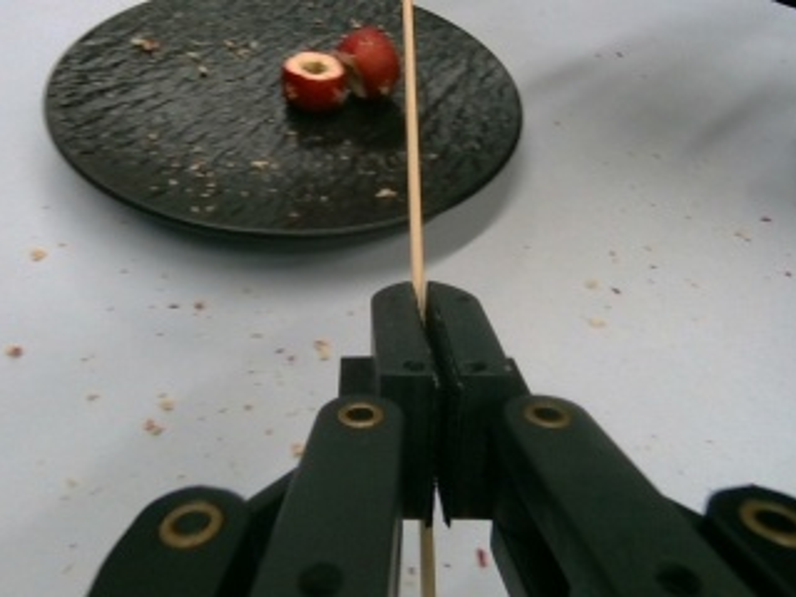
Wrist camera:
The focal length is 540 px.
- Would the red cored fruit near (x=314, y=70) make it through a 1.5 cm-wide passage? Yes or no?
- no
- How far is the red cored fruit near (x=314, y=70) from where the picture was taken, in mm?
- approx. 251 mm
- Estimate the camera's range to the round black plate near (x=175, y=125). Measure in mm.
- approx. 233 mm
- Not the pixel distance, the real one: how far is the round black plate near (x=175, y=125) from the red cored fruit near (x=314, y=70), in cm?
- approx. 6.9 cm
